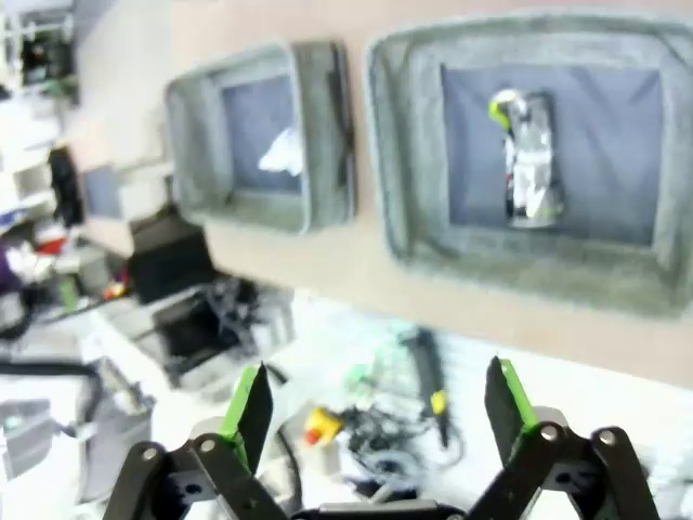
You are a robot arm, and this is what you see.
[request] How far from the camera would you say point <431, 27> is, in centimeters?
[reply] about 26.4 cm
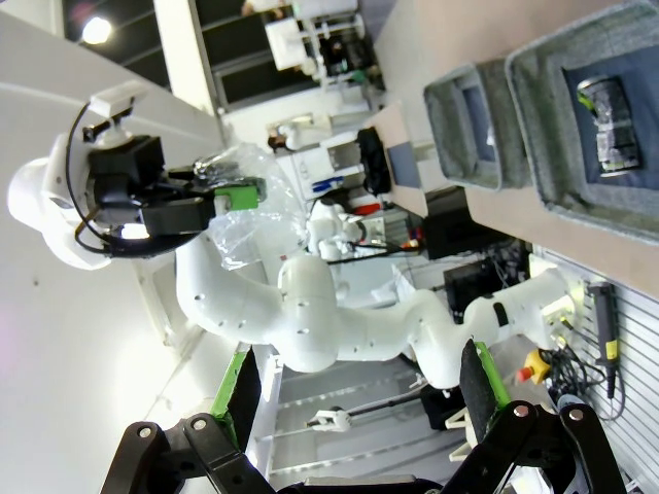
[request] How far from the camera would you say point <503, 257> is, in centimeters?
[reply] about 258.0 cm
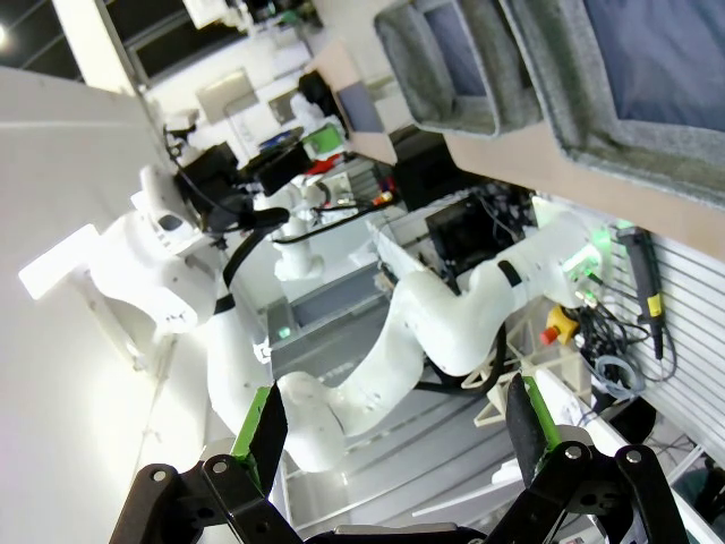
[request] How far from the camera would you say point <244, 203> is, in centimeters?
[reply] about 43.5 cm
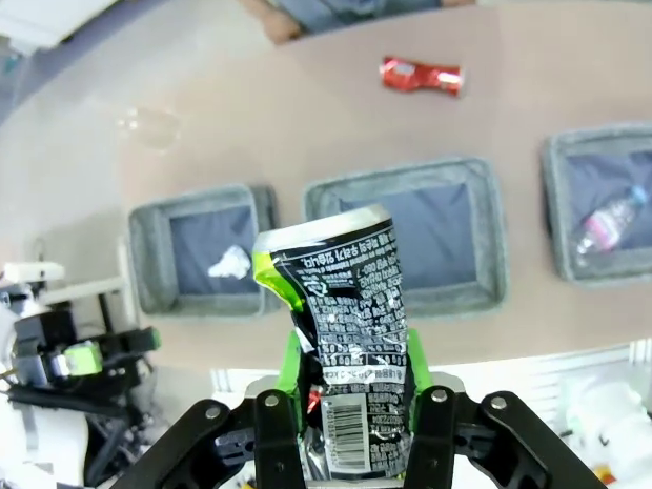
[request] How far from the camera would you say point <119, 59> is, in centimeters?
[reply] about 189.5 cm
